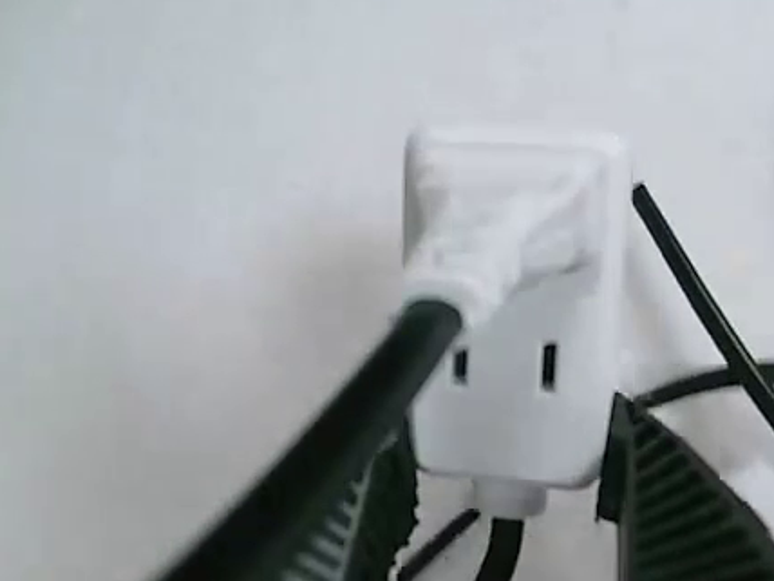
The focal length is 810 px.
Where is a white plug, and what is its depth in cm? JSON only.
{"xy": [514, 218], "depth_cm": 9.5}
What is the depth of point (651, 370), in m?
0.19
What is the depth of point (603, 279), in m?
0.11
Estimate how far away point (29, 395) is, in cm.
22.9
